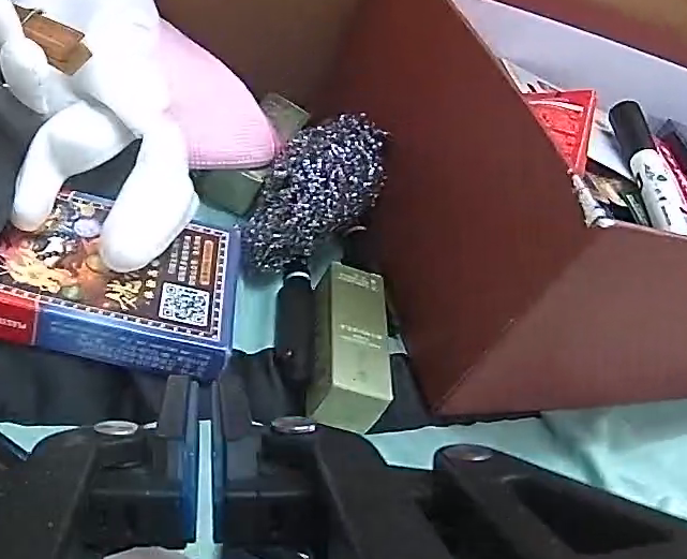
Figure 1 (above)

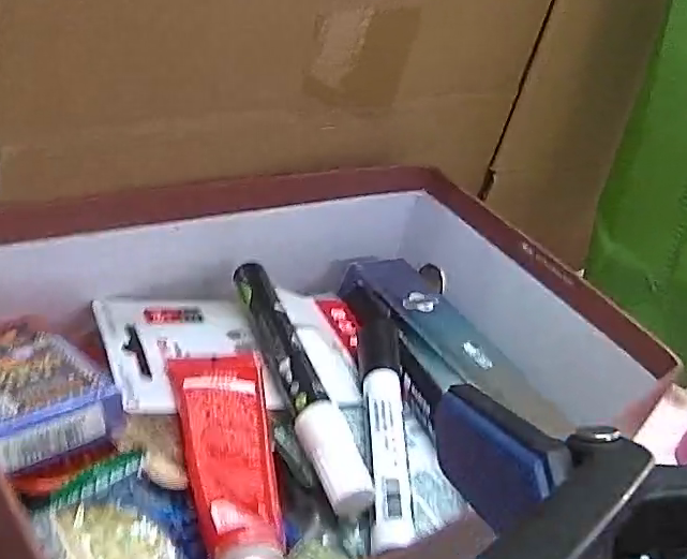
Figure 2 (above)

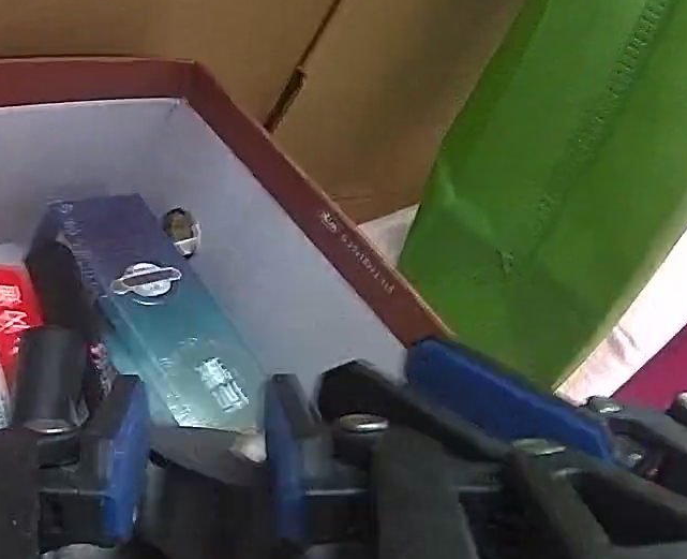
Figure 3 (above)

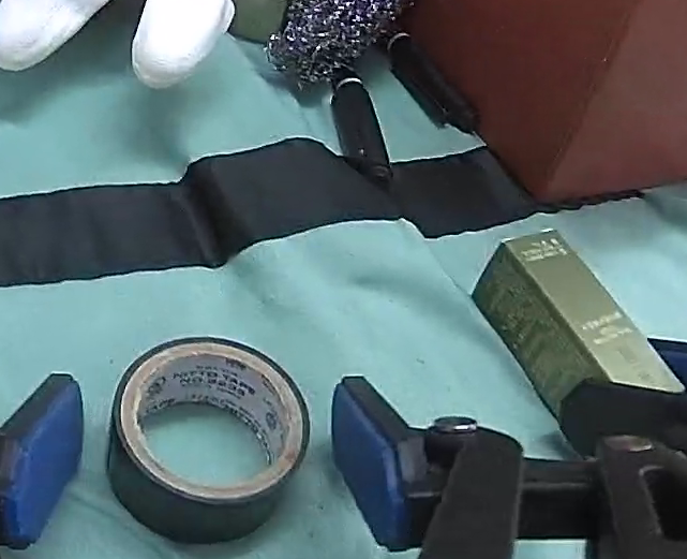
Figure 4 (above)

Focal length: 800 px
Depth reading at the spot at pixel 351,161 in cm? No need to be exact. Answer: 24 cm
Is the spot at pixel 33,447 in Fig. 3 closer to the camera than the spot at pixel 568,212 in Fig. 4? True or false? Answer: true
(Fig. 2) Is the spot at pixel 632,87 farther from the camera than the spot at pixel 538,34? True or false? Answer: true
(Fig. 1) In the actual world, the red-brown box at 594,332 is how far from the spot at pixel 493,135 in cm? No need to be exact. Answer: 8 cm
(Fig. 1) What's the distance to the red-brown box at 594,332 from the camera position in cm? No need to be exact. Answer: 28 cm
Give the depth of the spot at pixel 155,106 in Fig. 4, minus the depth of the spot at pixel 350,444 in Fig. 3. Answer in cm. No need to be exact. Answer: 13 cm
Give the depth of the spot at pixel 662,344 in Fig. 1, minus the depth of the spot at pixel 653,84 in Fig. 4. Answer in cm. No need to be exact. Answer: 7 cm
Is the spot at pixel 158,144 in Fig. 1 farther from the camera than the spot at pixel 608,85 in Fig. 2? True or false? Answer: false
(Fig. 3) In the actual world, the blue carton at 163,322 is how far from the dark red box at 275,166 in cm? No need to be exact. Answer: 6 cm
